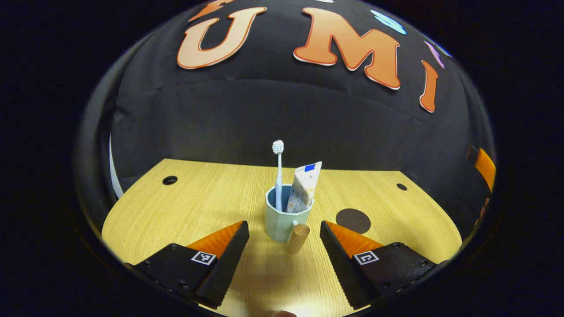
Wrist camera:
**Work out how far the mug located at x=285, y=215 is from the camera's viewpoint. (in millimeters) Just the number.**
184

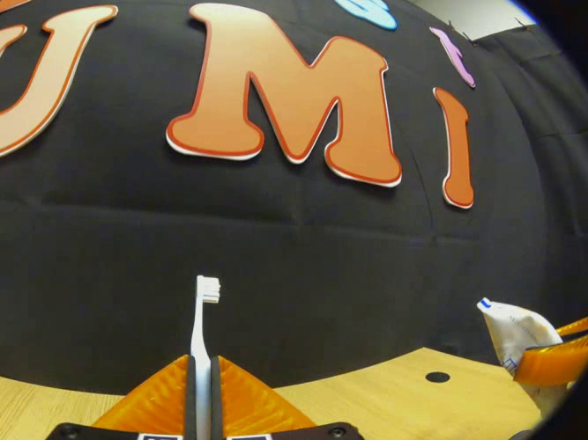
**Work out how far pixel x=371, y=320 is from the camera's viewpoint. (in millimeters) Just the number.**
493

